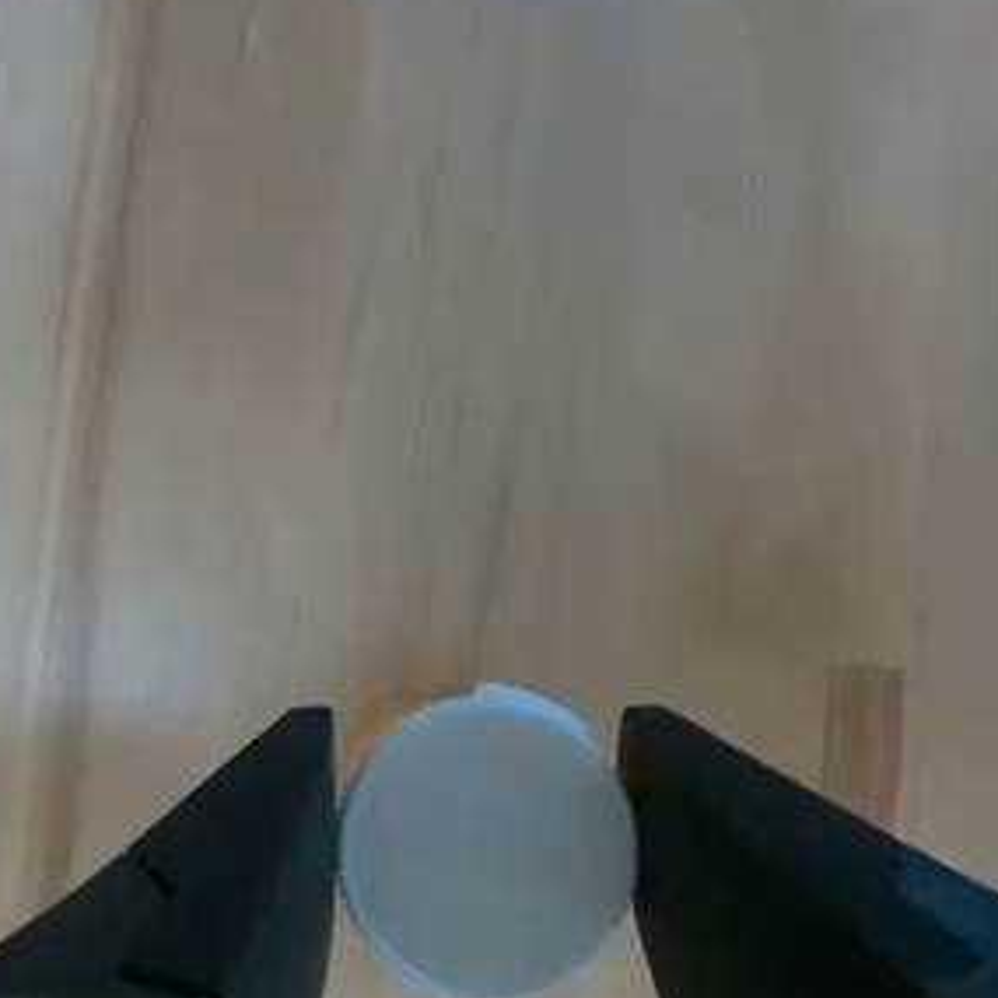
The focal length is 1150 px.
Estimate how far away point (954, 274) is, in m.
0.17
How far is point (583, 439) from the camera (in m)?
0.16
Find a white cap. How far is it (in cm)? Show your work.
Position in the image: (484, 821)
Opposite edges: (418, 712), (556, 988)
Size in pixels = sqrt((556 - 418)**2 + (988 - 712)**2) = 309 px
Real size ~ 2.7 cm
Depth = focal length * real size / size in pixels = 1150 * 2.7 / 309 = 10.0 cm
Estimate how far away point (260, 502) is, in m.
0.16
